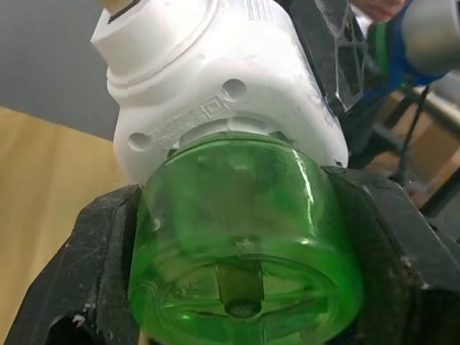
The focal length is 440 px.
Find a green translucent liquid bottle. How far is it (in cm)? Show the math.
Position in the image: (245, 272)
Endpoints: (134, 246), (349, 246)
Apparent size = 349 - 134 = 215 px
Real size ≈ 3.9 cm
Distance from the camera = focal length × real size / apparent size = 440 × 3.9 / 215 = 8.0 cm
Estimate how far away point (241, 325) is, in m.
0.089
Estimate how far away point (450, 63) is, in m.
0.296
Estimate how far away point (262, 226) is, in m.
0.073
